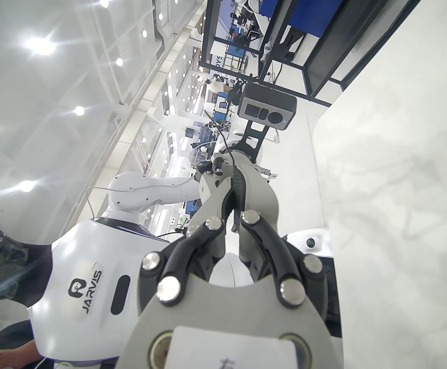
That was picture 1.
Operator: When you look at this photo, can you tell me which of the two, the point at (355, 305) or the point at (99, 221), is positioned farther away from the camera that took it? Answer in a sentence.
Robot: My answer is the point at (99, 221).
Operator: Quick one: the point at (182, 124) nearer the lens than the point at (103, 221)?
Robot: Nope.
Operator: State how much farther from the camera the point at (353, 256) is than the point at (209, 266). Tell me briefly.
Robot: Just about 21 cm.
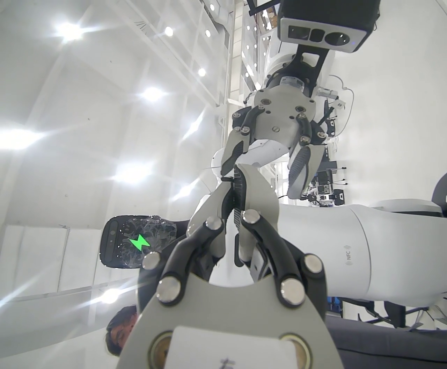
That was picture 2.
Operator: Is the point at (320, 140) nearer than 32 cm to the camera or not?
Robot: Yep.
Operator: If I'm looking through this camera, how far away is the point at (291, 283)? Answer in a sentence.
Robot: The camera is 6 cm from the point at (291, 283).
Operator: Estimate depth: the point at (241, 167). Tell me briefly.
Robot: Depth: 12 cm.
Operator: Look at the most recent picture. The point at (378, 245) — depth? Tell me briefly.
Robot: Depth: 32 cm.
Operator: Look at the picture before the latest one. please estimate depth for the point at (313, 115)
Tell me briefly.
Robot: Depth: 162 cm.
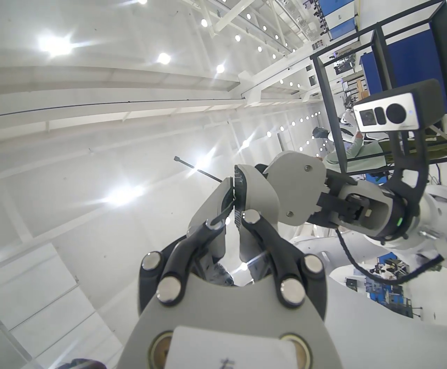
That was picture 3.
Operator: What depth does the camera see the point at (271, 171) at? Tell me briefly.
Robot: 14 cm.
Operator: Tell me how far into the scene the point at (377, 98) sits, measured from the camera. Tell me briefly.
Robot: Roughly 15 cm from the viewpoint.
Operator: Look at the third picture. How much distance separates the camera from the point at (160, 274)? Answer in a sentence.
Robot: I'd say 7 cm.
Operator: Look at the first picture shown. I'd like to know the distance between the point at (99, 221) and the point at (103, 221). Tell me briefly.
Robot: Straight line: 1 cm.
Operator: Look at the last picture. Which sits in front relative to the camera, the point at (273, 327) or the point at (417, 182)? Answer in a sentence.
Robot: The closer one is the point at (273, 327).
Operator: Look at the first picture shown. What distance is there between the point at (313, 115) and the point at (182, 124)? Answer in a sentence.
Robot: The distance is about 493 cm.
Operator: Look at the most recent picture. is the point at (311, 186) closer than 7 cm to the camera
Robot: Nope.
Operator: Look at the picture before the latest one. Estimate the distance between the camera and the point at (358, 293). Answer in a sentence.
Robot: The point at (358, 293) sits about 33 cm away.
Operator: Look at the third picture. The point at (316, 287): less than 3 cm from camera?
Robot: Nope.
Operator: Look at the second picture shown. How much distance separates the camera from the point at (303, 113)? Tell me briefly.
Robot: 17 cm, roughly.
